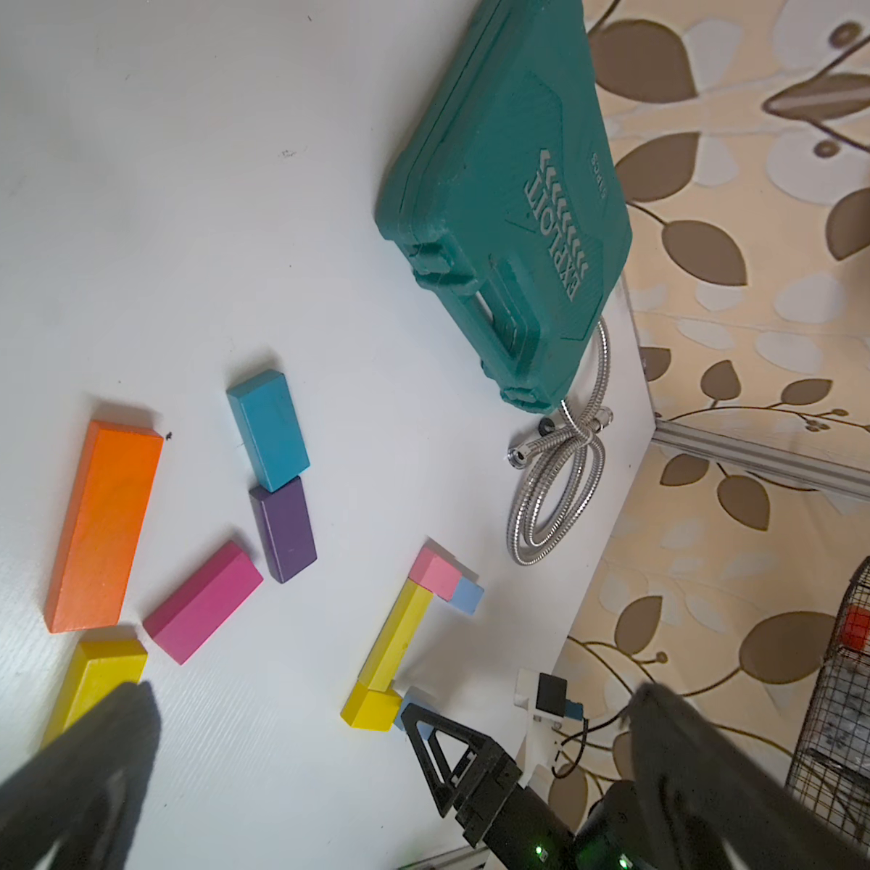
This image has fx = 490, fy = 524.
how much to nudge the hand left or right for the yellow block seen at (x=397, y=632)
Answer:
right 0.3 centimetres
By how much, and which way, is the small light blue block seen at (x=262, y=403) off to the side of the gripper?
Answer:
left 7.2 centimetres
Are my finger tips less than 26 centimetres off from the pink block seen at (x=194, y=611)?
Answer:
yes
Does the TCP fall short of the small light blue block seen at (x=262, y=403) after 40 centimetres along its heading?
Answer:
no
